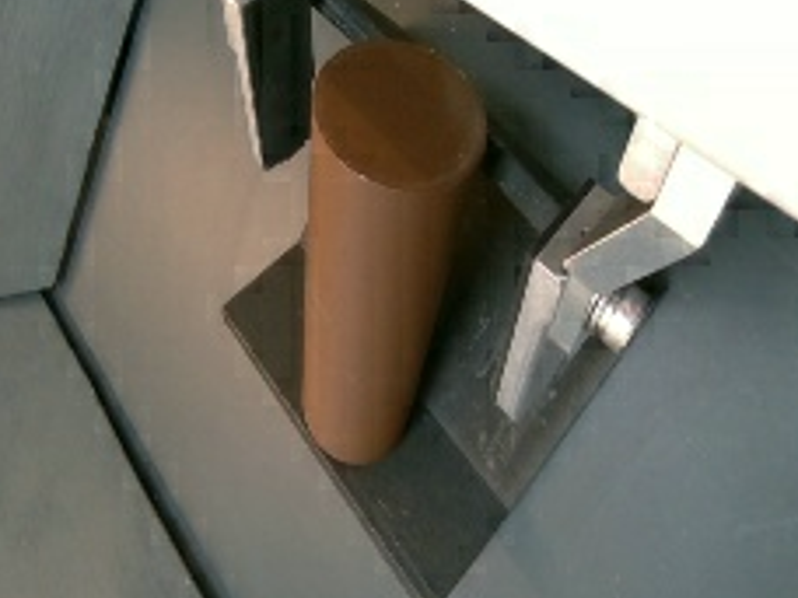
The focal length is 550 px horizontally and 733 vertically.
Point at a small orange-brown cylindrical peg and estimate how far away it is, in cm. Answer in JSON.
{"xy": [397, 131], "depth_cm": 11.9}
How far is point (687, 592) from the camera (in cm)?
17.2
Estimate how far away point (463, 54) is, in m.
0.198
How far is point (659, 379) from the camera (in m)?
0.172
